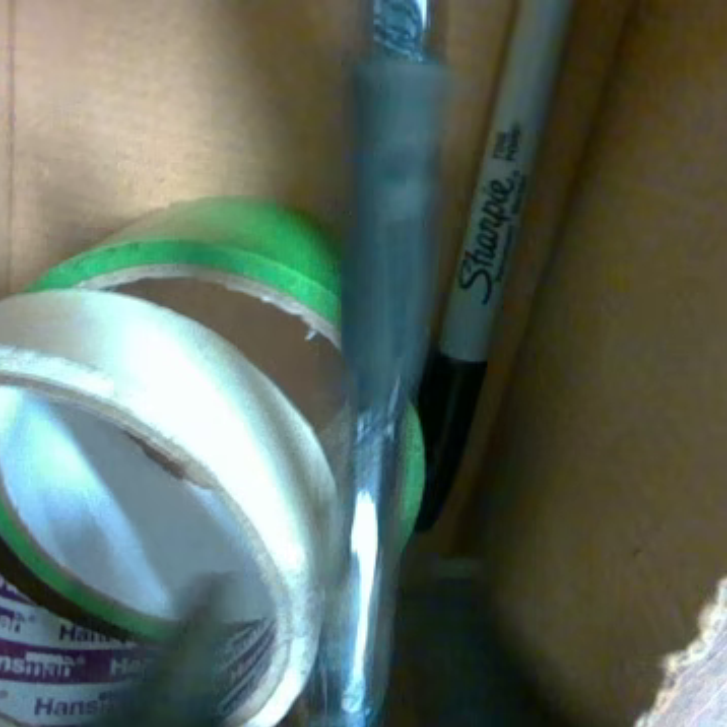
The tape roll at (27, 671) lies to the gripper's left.
The estimated depth of the tape roll at (27, 671) from the camera is one hundred thirty-one millimetres.
In the tool frame, the up-or-down offset from the tool line to the tape roll at (27, 671) is forty millimetres down.
